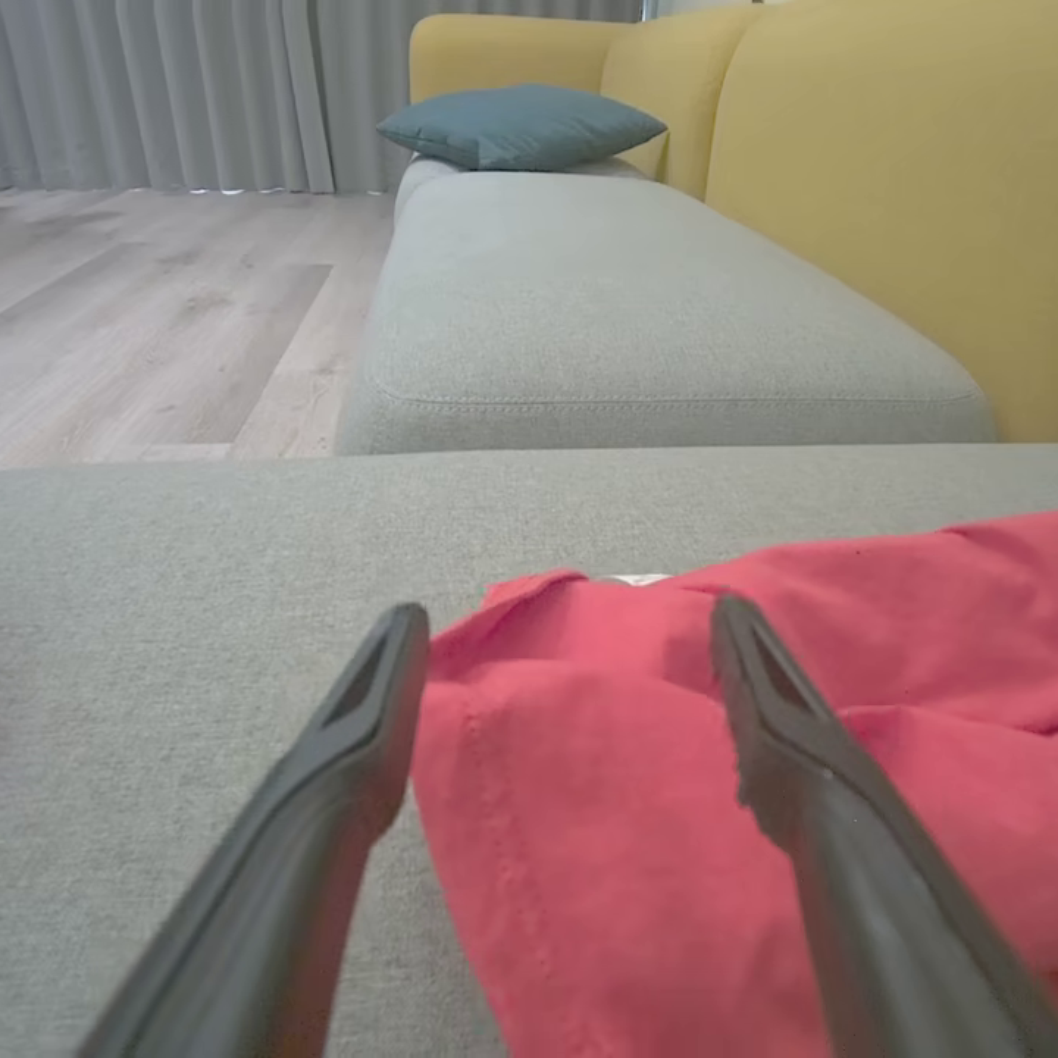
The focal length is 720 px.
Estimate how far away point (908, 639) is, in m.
0.202
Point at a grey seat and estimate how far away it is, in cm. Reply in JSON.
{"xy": [144, 600], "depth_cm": 26.1}
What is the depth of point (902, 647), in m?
0.202
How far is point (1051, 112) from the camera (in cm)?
59.4
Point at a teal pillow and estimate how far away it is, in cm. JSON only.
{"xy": [523, 127], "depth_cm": 145.3}
